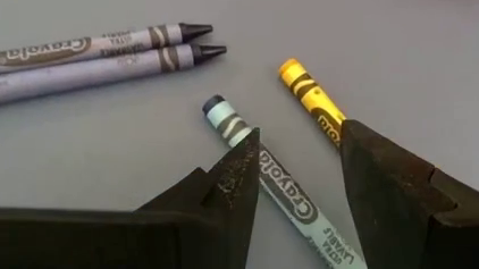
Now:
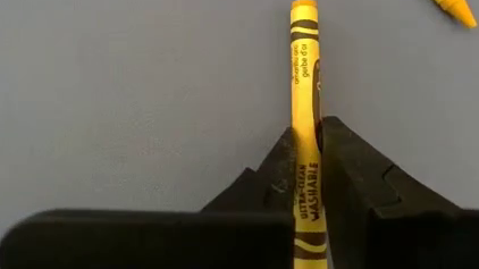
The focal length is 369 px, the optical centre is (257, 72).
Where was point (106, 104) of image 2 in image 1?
out of view
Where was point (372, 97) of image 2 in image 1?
out of view
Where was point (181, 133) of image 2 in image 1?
out of view
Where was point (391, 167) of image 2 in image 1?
on the gripper
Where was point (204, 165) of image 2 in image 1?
out of view
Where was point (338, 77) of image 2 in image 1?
out of view
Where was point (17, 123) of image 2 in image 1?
out of view
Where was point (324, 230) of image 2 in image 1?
on the gripper
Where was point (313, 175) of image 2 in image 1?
on the gripper
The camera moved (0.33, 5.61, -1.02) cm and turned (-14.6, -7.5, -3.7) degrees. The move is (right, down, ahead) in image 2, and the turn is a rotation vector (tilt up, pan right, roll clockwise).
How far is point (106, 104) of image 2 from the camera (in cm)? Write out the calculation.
Same point in image 1: out of view, so can't triangulate
Estimated depth ~ 10.9 cm
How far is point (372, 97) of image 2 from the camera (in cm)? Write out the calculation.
Same point in image 1: out of view, so can't triangulate
Estimated depth ~ 11.7 cm
